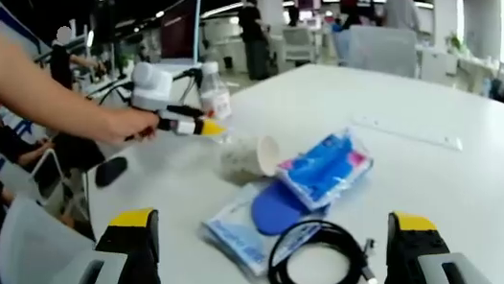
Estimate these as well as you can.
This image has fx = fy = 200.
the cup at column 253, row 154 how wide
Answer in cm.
5.4
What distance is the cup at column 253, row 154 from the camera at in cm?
29.3
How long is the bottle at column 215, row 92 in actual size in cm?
11.9
